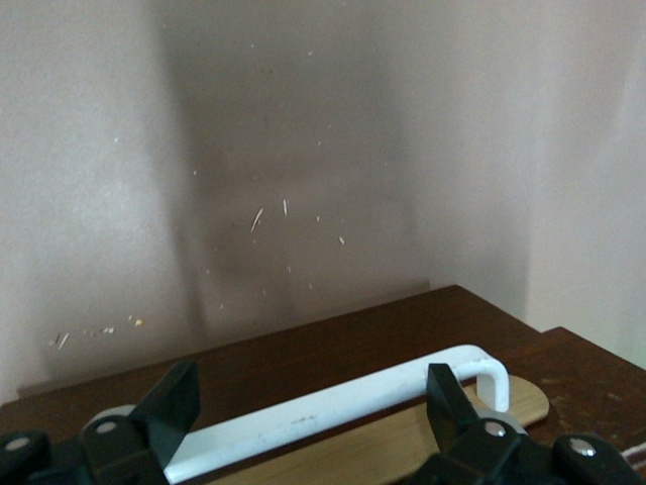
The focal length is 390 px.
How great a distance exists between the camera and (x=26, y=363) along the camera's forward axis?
24.6 cm

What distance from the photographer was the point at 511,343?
0.245 m

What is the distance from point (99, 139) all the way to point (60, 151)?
0.071 ft

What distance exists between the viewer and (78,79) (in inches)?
8.45

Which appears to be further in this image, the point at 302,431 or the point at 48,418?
the point at 48,418

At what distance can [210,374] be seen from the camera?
24.9 cm

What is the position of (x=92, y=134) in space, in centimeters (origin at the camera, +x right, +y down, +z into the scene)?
(-13.5, -6.5, 22.4)

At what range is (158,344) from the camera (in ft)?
0.885

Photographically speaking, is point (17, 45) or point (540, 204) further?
point (540, 204)

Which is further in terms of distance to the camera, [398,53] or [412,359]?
[398,53]

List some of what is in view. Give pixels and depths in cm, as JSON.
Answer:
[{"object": "white handle", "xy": [333, 408], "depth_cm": 15.2}]

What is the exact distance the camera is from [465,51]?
0.934ft

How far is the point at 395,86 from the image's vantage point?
27.5 cm

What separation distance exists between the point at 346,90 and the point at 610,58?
9.44 inches

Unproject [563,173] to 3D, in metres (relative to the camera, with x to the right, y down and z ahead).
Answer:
(0.211, -0.065, 0.345)

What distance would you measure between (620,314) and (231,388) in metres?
0.423

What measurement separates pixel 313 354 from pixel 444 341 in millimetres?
87

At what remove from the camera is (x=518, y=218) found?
0.342 m
